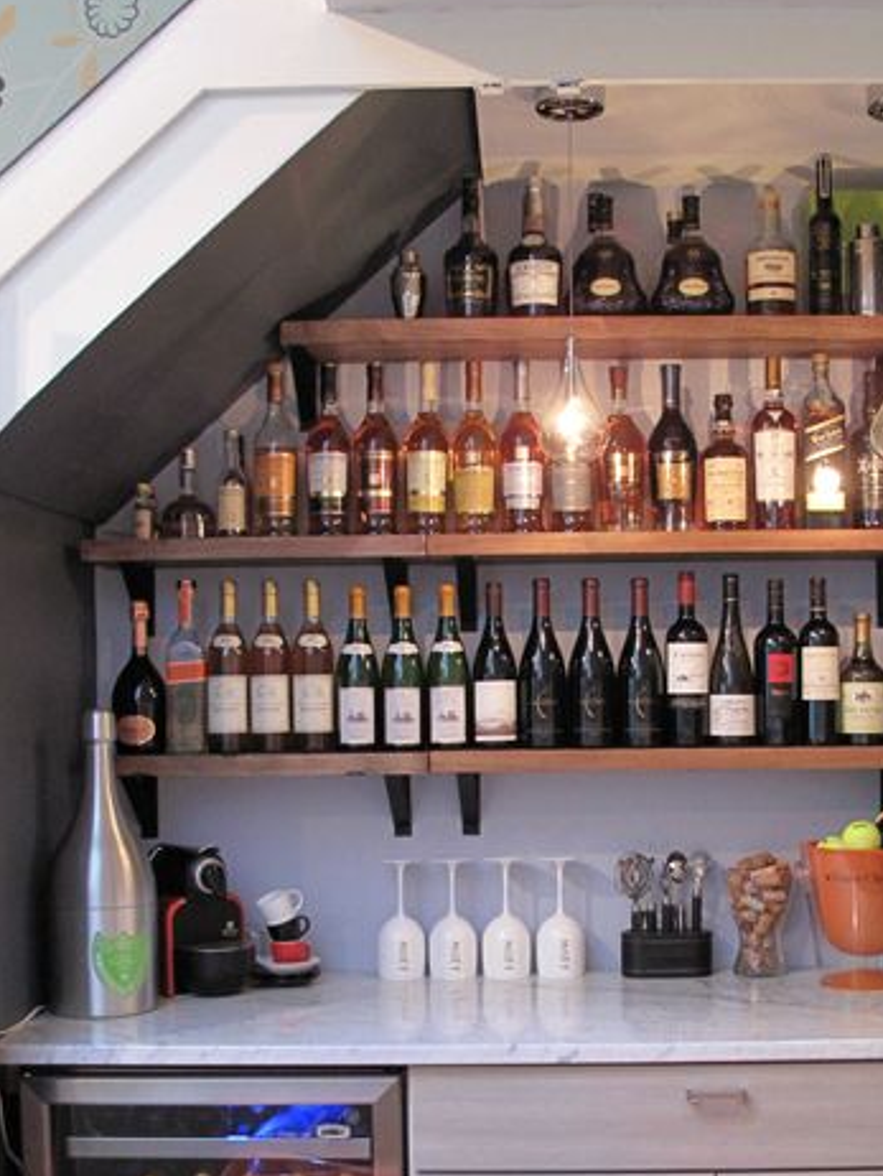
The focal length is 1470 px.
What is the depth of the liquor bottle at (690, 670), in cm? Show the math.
Endpoints: (687, 570), (686, 747)
Actual span ≈ 31.8 cm
Span in pixels = sqrt((687 - 686)^2 + (747 - 570)^2) = 177 px
Depth = focal length * actual span / span in pixels = 1470 * 31.8 / 177 = 264.1 cm
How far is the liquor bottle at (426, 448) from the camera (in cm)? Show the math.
Endpoints: (426, 362), (426, 534)
Actual span ≈ 30.2 cm
Span in pixels = 534 - 362 = 172 px
Depth = focal length * actual span / span in pixels = 1470 * 30.2 / 172 = 258.1 cm
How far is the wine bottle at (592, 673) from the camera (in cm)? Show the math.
Endpoints: (589, 576), (593, 749)
Actual span ≈ 31.8 cm
Span in pixels = sqrt((593 - 589)^2 + (749 - 576)^2) = 173 px
Depth = focal length * actual span / span in pixels = 1470 * 31.8 / 173 = 270.2 cm
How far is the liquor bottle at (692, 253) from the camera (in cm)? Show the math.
Endpoints: (692, 191), (692, 316)
Actual span ≈ 22.2 cm
Span in pixels = 316 - 191 = 125 px
Depth = focal length * actual span / span in pixels = 1470 * 22.2 / 125 = 261.1 cm
